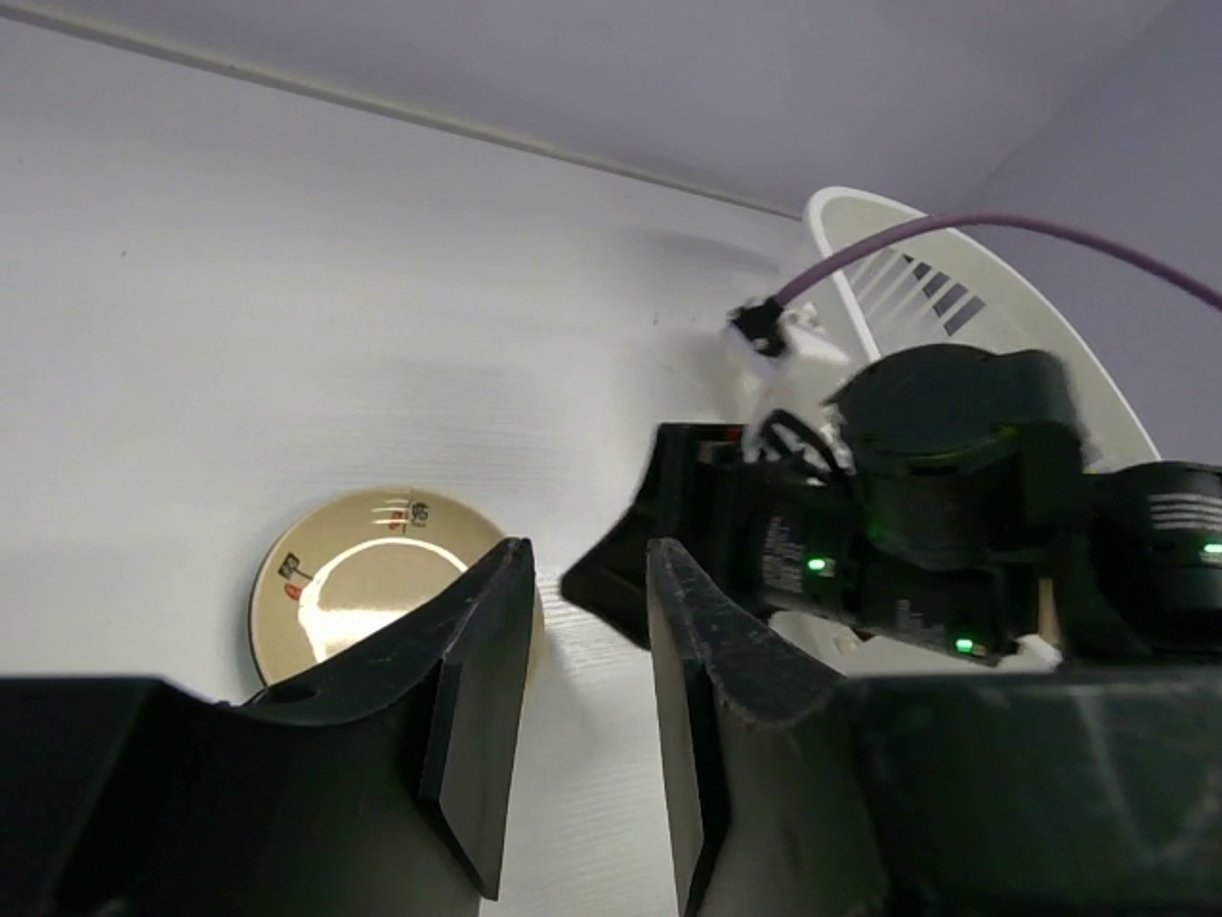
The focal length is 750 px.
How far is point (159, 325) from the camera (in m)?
0.428
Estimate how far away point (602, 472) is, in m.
0.527
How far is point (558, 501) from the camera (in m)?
0.496
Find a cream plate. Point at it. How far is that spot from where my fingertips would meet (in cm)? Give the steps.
Where the fingertips would meet: at (587, 551), depth ≈ 14.9 cm
Cream plate: at (365, 602), depth ≈ 39.6 cm
Forward = object depth − fingertip depth = 39.6 − 14.9 = 24.7 cm
Right of the fingertips ≈ -12.7 cm
Down from the fingertips ≈ 5.4 cm
Distance = √(forward² + right² + down²) = √(24.7² + (-12.7)² + 5.4²) = 28.3 cm
